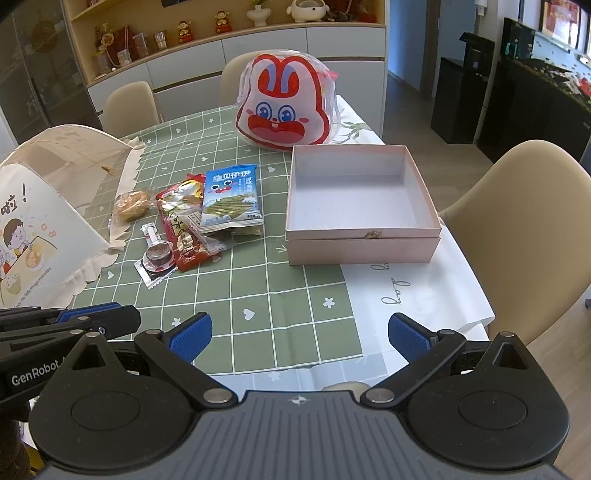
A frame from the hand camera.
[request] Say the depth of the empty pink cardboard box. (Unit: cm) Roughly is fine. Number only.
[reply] 33
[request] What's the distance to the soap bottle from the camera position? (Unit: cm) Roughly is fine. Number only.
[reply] Can't see any soap bottle
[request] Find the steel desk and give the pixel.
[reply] No steel desk visible
